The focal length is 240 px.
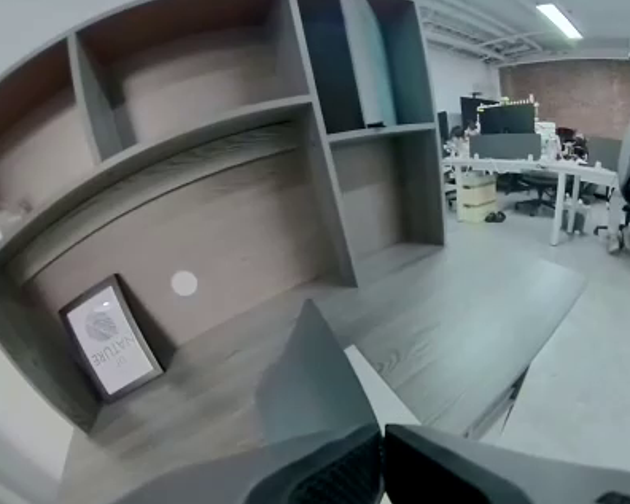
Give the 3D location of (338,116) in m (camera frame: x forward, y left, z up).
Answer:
(0.486, -0.036, 0.280)

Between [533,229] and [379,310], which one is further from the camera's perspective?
[533,229]

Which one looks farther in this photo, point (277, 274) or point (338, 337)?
point (277, 274)

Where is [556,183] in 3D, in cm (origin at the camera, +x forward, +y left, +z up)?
(206.5, -285.2, 106.5)

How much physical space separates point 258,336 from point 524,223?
10.490 feet

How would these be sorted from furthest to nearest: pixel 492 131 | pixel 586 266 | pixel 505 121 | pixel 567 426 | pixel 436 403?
pixel 492 131, pixel 505 121, pixel 586 266, pixel 567 426, pixel 436 403

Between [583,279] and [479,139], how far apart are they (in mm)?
2552

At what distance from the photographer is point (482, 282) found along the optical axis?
35.5 centimetres

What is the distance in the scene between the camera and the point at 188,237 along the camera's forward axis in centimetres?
46.3

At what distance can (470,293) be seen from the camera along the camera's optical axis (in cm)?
34.0

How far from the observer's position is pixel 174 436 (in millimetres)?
263

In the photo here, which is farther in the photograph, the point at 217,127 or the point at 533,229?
the point at 533,229

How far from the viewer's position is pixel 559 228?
1.598 metres

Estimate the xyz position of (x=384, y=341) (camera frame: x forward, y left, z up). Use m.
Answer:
(0.308, -0.094, -0.124)

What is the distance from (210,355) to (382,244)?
0.475 metres

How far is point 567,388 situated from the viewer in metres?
0.548

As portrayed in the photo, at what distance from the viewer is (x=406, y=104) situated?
0.489 meters

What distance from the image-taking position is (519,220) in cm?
234.1

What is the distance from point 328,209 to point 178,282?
1.058ft

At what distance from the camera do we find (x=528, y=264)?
0.357 meters

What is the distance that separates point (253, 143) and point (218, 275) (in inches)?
10.28

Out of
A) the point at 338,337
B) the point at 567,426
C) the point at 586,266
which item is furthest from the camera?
the point at 586,266

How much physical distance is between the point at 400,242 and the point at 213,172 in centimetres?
46.4
